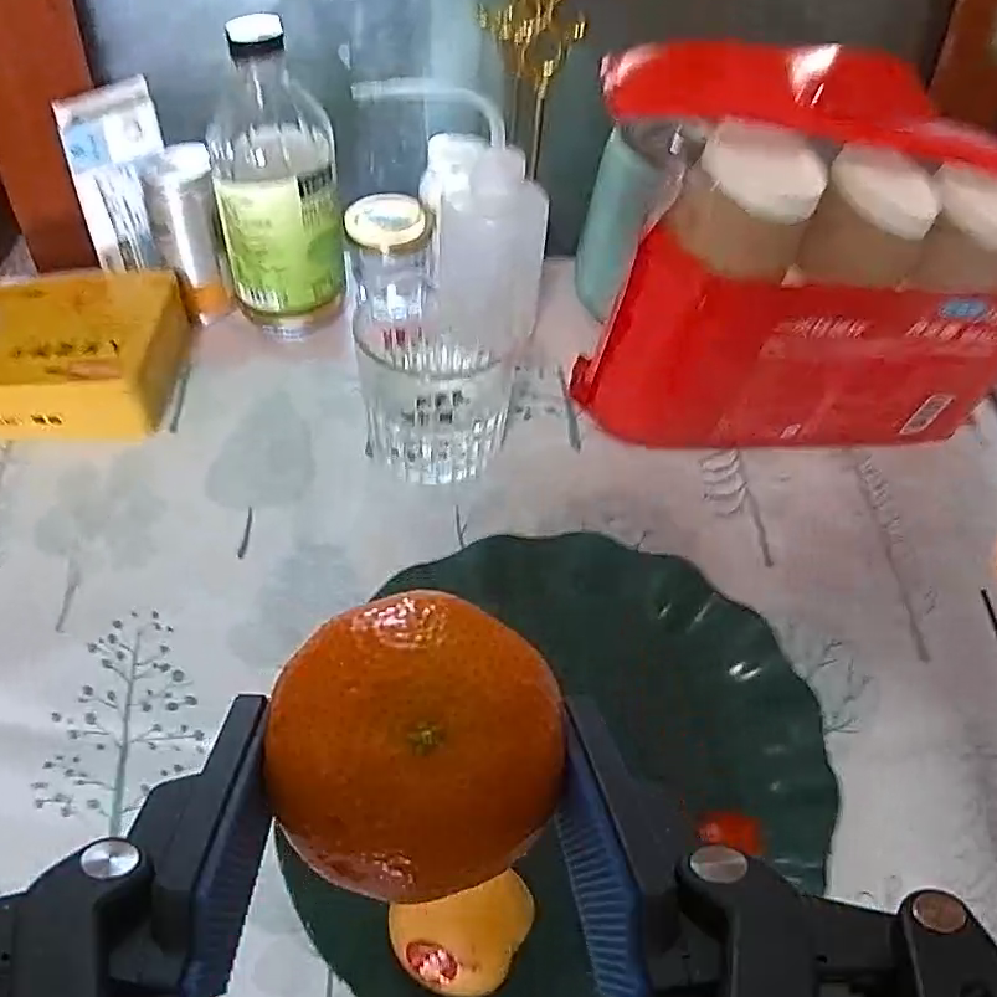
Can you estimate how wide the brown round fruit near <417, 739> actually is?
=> 4.2 centimetres.
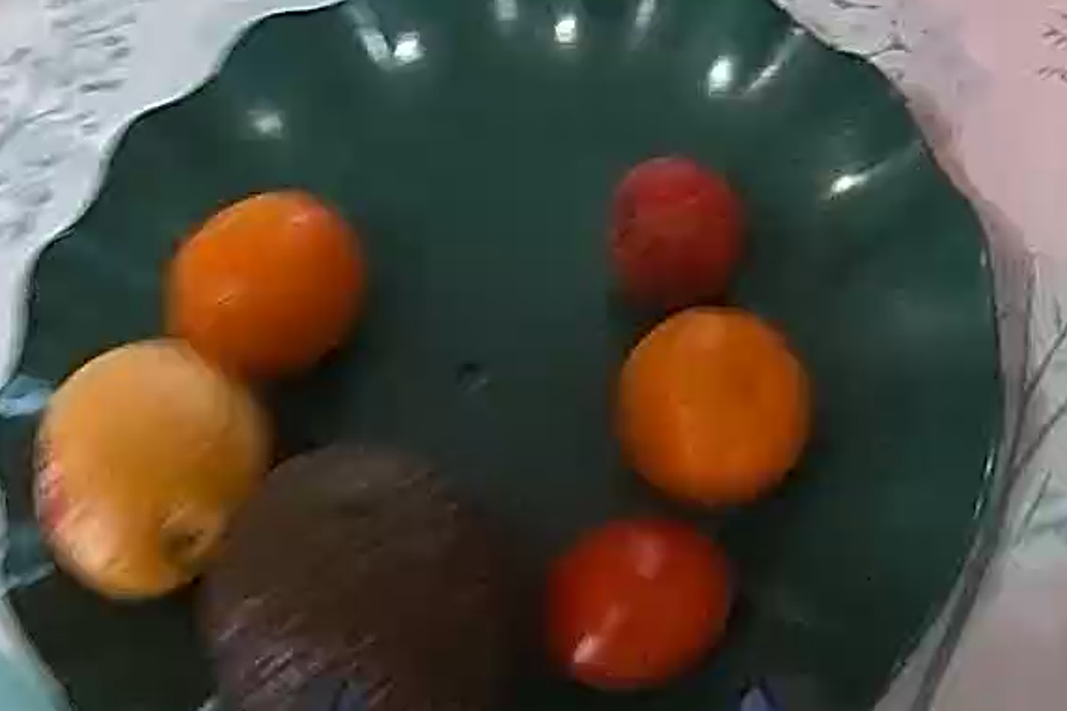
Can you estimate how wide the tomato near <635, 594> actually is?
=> 3.6 centimetres.
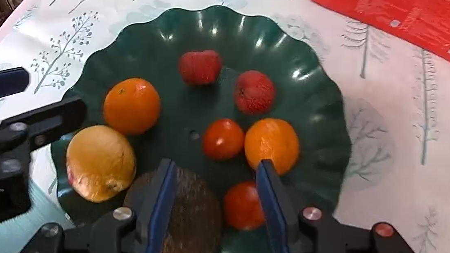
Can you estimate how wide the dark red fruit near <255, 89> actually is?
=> 3.1 centimetres.
